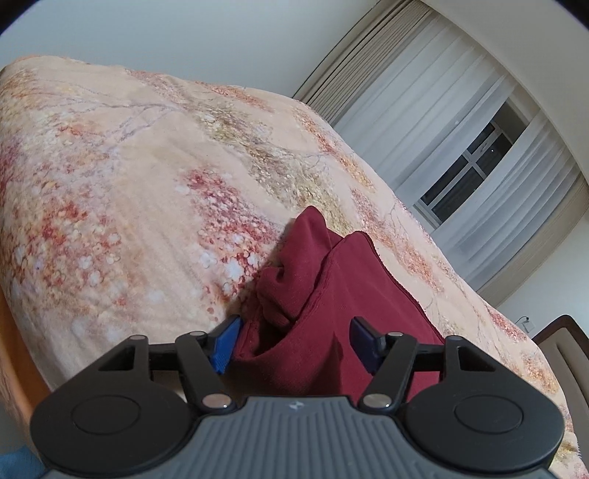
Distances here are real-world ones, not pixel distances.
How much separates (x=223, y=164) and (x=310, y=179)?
0.185 m

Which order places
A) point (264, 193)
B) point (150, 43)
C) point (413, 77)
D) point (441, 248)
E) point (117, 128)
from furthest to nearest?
1. point (441, 248)
2. point (413, 77)
3. point (150, 43)
4. point (264, 193)
5. point (117, 128)

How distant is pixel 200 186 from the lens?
0.200 metres

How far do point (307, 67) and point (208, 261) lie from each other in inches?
107.62

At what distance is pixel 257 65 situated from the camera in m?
1.690

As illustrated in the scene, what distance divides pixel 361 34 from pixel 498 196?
2177 millimetres

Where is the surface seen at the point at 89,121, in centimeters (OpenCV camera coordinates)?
(-17.2, -11.1, 15.7)

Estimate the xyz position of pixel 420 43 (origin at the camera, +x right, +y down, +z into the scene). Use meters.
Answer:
(1.256, -2.146, 1.932)

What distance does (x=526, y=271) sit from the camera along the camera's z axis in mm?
2240

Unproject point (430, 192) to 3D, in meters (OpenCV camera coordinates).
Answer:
(1.697, -0.795, 3.127)

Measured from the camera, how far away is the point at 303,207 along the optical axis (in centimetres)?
33.8

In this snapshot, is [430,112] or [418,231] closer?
[418,231]

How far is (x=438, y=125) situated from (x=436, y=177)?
535 millimetres

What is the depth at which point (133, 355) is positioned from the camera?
8.1 cm

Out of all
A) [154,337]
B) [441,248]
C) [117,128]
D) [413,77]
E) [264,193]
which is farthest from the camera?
[441,248]

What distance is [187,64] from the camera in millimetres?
1202

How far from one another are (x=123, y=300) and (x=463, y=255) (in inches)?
120.05

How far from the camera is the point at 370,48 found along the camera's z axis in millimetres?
2093

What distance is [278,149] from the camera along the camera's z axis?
40.6 centimetres

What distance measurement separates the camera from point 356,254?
0.281 metres

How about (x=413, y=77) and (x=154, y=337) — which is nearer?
(x=154, y=337)

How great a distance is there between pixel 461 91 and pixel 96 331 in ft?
10.052
